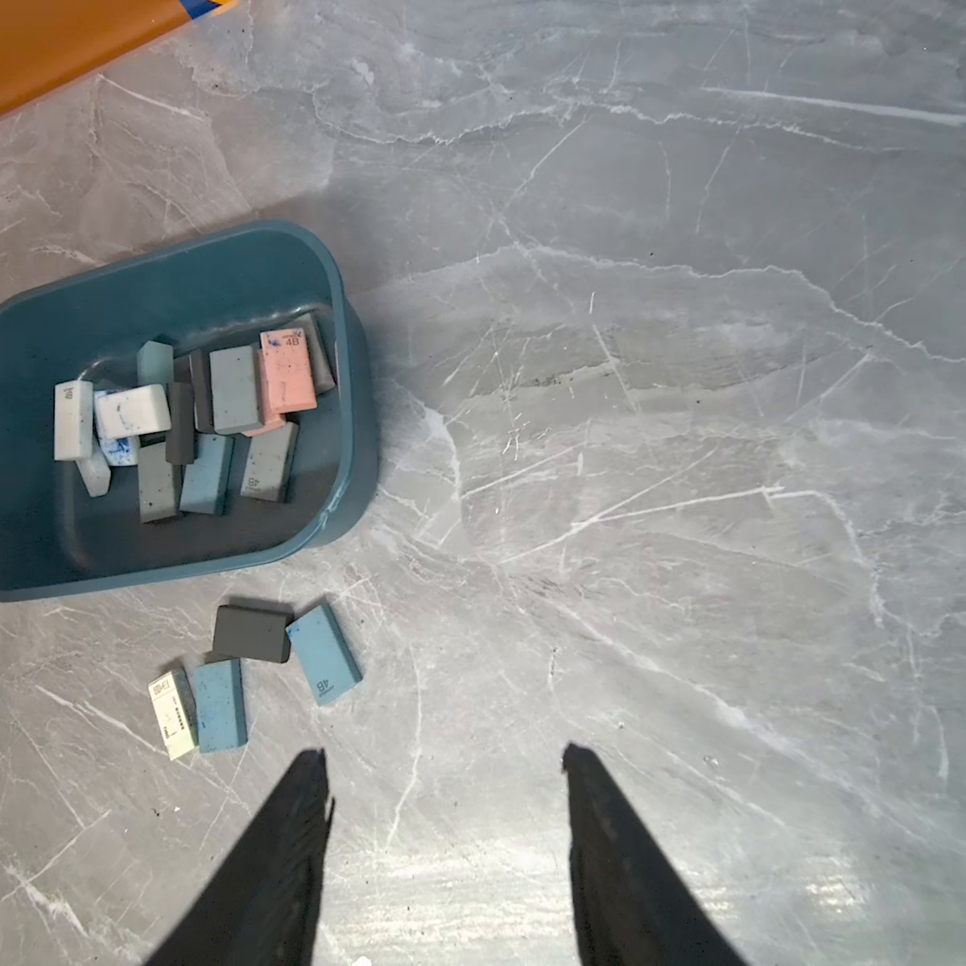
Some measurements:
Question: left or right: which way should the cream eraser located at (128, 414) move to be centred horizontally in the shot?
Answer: right

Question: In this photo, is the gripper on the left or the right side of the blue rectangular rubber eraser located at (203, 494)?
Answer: right

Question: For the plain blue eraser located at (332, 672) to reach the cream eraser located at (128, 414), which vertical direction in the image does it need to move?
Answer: up

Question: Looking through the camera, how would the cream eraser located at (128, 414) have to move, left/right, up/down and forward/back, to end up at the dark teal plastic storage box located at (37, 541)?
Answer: 6.7 cm left, 7.1 cm down, 1.9 cm forward

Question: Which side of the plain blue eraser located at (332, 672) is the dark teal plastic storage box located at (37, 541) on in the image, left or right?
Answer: left

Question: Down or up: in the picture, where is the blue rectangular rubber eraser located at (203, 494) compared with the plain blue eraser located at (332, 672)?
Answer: up

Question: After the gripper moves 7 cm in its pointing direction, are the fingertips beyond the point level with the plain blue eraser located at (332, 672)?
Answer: no

